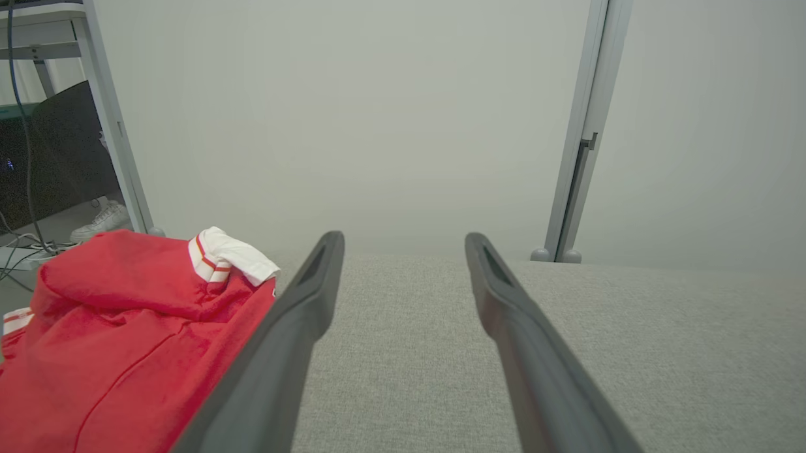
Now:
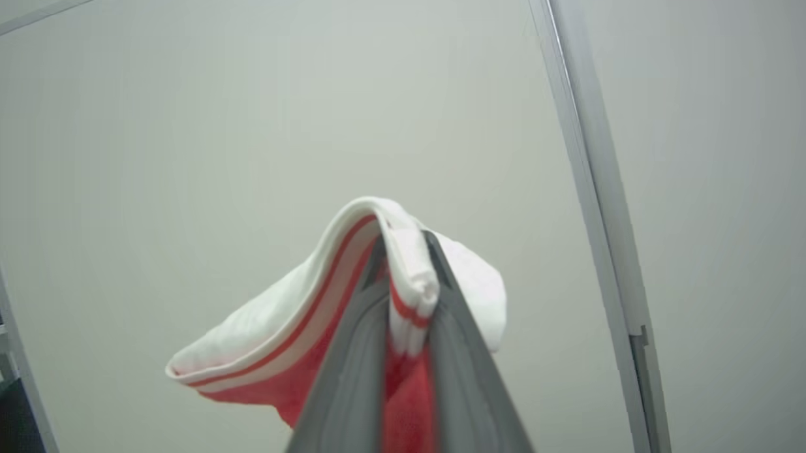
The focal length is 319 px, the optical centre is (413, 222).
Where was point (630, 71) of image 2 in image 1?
out of view
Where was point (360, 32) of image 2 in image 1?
out of view
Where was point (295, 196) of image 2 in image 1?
out of view
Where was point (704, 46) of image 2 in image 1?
out of view
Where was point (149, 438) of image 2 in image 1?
[169, 138]
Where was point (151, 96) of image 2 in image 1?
out of view
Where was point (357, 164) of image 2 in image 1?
out of view
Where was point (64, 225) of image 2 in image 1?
out of view
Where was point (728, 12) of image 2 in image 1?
out of view
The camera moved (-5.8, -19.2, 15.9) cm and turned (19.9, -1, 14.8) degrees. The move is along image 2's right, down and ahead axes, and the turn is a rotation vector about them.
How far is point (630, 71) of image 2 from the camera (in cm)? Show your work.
Match in image 1: out of view, so can't triangulate
Depth ≈ 46.4 cm
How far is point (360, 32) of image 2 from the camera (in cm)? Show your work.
Match in image 1: out of view, so can't triangulate
Depth ≈ 48.4 cm
